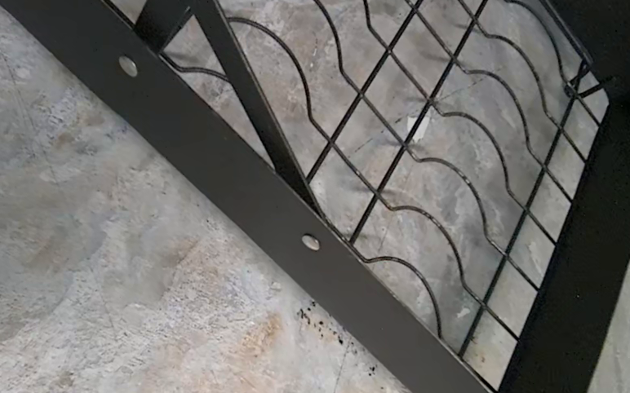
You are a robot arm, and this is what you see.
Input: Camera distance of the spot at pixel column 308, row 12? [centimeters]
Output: 33.4
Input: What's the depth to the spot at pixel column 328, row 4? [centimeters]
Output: 34.3
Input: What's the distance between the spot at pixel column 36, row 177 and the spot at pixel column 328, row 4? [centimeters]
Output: 19.2
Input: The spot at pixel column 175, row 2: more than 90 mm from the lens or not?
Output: Yes
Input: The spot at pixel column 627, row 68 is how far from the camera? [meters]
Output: 0.427
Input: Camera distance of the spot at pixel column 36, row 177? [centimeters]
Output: 23.2
